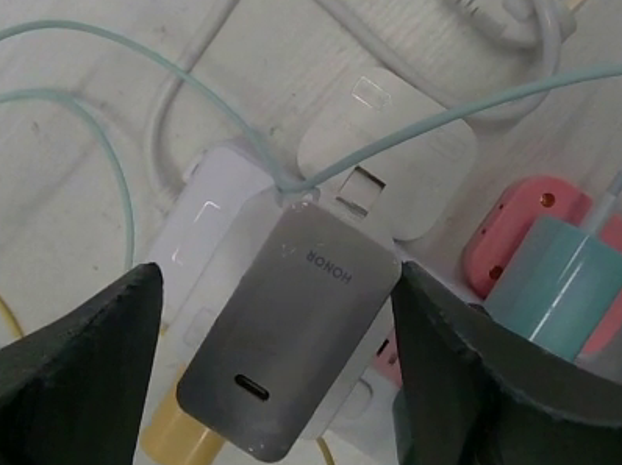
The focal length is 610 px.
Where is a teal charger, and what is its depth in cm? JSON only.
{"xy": [563, 276], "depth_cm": 19.8}
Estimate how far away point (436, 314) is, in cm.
10.5
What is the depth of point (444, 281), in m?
0.263
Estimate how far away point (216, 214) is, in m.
0.266
